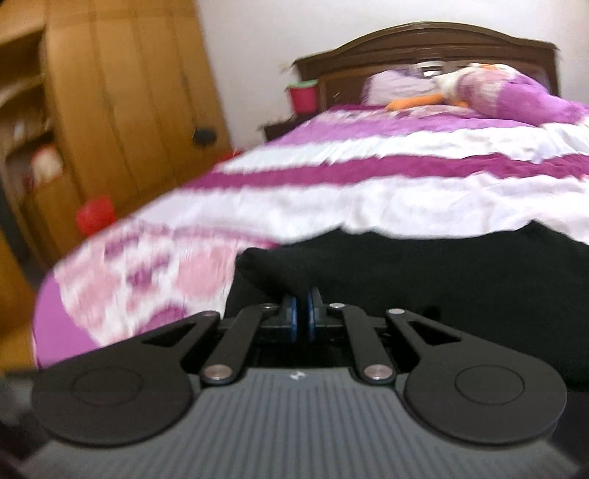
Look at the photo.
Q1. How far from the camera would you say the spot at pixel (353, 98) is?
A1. 179 centimeters

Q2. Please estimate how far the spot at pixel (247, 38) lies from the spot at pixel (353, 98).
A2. 119 centimeters

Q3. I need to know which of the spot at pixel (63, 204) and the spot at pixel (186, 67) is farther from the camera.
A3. the spot at pixel (186, 67)

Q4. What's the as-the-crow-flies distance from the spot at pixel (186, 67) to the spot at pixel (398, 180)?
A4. 243 centimeters

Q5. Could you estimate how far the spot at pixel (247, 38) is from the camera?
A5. 202 centimeters

